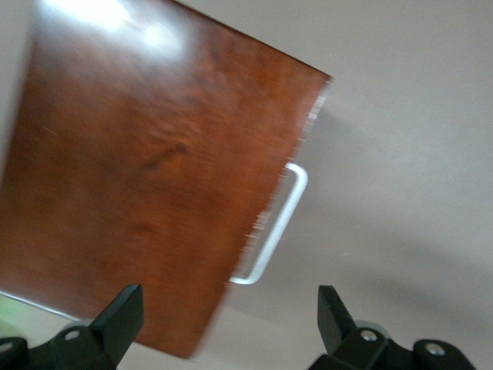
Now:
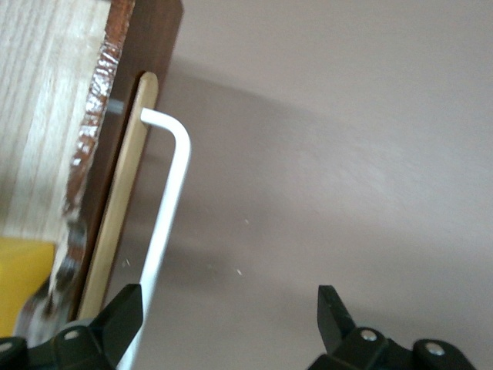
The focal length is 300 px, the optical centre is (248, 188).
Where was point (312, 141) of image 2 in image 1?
[407, 185]
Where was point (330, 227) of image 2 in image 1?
[403, 236]
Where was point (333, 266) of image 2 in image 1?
[398, 257]
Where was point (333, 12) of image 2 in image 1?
[444, 105]
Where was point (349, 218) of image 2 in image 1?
[415, 233]
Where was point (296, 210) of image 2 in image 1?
[386, 223]
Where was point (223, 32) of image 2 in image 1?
[371, 107]
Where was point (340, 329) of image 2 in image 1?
on the gripper
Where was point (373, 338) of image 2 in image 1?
on the gripper
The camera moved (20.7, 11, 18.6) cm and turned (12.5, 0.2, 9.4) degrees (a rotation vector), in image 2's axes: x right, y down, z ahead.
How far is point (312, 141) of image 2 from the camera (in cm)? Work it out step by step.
Match in image 1: (407, 185)
Lens distortion: small
Without the rotation = (407, 185) rotated by (-12.5, -0.2, -9.4) degrees = (410, 225)
Parallax in x = 410 − 312 = 98 px
Pixels from centre = 410 − 248 = 162 px
Depth = (focal length × move right − pixels from centre × move ahead) ÷ parallax = (300 × 20.7 − 162 × 18.6) ÷ 98 = (6210 − 3013.2) ÷ 98 = 3196.8 ÷ 98 = 32.6 cm
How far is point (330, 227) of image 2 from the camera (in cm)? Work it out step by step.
Match in image 1: (403, 236)
Lens distortion: small
Without the rotation = (403, 236) rotated by (-12.5, -0.2, -9.4) degrees = (421, 278)
Parallax in x = 421 − 330 = 91 px
Pixels from centre = 421 − 248 = 173 px
Depth = (focal length × move right − pixels from centre × move ahead) ÷ parallax = (300 × 20.7 − 173 × 18.6) ÷ 91 = (6210 − 3217.8) ÷ 91 = 2992.2 ÷ 91 = 32.9 cm
